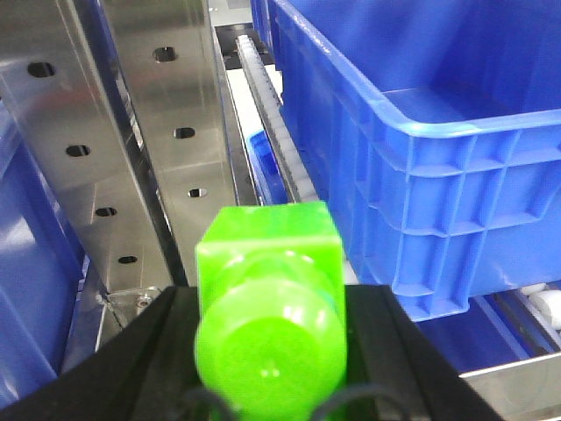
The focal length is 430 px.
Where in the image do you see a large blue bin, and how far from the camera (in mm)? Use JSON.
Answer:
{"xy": [439, 167], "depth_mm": 253}

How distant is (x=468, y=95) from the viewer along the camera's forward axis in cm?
63.4

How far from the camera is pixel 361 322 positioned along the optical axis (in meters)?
0.092

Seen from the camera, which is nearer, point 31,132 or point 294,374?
point 294,374

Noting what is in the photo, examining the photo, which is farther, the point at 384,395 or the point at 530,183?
the point at 530,183

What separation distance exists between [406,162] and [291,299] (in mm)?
189

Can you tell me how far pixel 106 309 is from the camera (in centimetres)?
35.2

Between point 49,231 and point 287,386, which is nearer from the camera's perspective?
point 287,386

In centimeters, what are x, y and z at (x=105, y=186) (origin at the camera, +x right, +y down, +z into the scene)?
(-10.1, -0.3, 26.9)

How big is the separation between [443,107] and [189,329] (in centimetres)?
61.5

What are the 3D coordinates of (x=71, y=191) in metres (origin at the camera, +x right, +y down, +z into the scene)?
(-0.122, 0.000, 0.271)

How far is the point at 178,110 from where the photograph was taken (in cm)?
24.7

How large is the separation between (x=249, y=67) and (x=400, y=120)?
526 millimetres

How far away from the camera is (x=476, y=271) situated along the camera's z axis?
317 mm

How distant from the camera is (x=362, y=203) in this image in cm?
33.6

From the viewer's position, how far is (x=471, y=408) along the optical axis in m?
0.066

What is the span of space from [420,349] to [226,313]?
3.7 centimetres

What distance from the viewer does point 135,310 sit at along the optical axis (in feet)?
1.159

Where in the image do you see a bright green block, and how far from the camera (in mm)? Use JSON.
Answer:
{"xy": [267, 253], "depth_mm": 92}
